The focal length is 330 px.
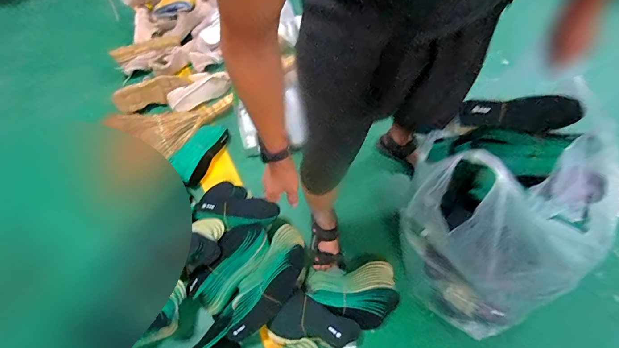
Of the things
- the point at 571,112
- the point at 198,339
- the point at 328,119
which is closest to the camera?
the point at 328,119

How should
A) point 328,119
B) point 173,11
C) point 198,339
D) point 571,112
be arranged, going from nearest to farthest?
point 328,119 < point 571,112 < point 198,339 < point 173,11

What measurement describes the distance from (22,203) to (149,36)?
114.0 cm

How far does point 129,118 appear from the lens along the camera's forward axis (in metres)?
1.358

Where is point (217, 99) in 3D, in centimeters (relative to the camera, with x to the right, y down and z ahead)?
(-38.6, -31.1, 139.3)

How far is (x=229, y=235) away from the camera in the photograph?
3.339ft

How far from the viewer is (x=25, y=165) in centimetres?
177.0

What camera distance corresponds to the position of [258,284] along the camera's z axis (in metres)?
0.937

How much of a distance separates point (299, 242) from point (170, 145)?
66.1cm

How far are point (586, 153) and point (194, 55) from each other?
1.444 m

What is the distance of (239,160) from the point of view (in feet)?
4.427

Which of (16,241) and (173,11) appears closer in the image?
(173,11)

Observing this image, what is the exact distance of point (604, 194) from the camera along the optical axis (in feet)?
2.500

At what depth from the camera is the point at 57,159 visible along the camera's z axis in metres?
1.906

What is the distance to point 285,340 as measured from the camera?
3.101 feet

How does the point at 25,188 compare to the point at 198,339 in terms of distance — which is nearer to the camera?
the point at 198,339

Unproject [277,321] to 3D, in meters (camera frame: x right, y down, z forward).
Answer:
(-0.097, 0.441, 0.971)

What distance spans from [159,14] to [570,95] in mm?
1625

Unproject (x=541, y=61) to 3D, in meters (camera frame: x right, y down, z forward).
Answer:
(0.544, -0.263, 0.782)

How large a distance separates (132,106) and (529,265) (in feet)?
4.726

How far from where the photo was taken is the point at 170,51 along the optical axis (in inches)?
58.84

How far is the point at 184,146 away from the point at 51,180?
116.1 cm

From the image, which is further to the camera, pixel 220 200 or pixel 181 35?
pixel 181 35
